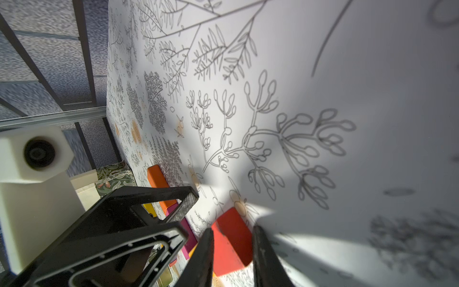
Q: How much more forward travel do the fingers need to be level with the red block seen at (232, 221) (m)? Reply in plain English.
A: Projected onto the approach axis, the distance from the fingertips to the red block seen at (232, 221) comes to 0.007 m.
